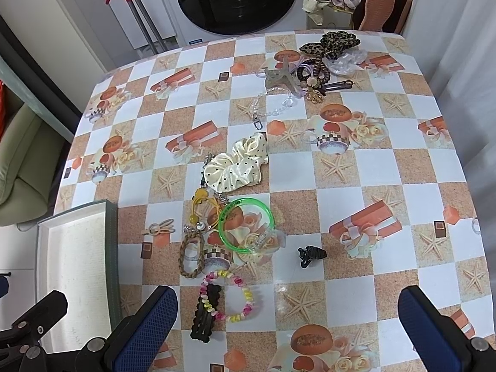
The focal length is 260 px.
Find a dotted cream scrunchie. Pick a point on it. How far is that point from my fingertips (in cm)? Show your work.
Where the fingertips would meet: pixel (289, 286), depth ≈ 12.9 cm
Dotted cream scrunchie: pixel (228, 172), depth ≈ 34.4 cm
Ahead = object depth − fingertip depth = 34.4 − 12.9 = 21.5 cm
Right of the fingertips ≈ -7.9 cm
Down from the fingertips ≈ -9.3 cm
Straight-line distance = √(ahead² + right² + down²) = √(21.5² + (-7.9)² + (-9.3)²) = 24.7 cm
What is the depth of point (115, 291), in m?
0.320
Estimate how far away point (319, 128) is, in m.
0.403
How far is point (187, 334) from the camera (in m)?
0.314
